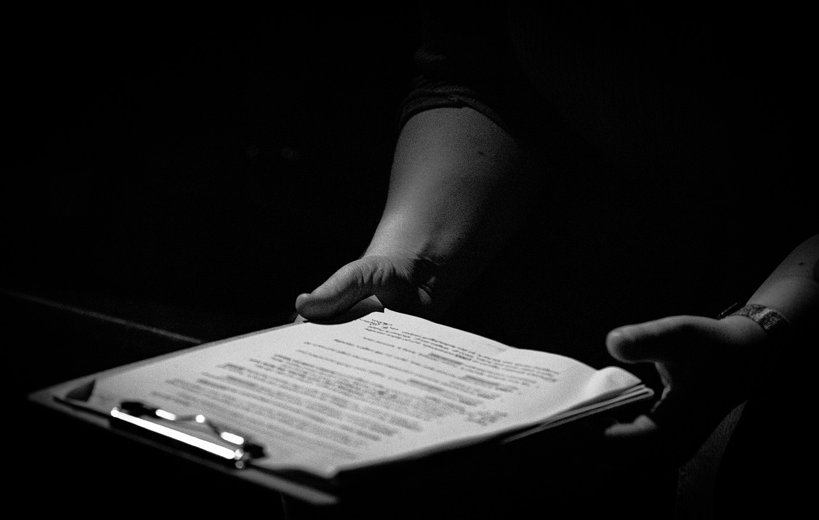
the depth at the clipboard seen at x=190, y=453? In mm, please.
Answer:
534mm from the camera.
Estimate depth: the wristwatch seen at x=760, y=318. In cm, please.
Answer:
70.6cm, roughly.
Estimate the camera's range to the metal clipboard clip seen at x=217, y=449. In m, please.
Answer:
I'd estimate 0.527m.
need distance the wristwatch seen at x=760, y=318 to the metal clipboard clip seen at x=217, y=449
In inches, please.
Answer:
Estimated: 17.8in.
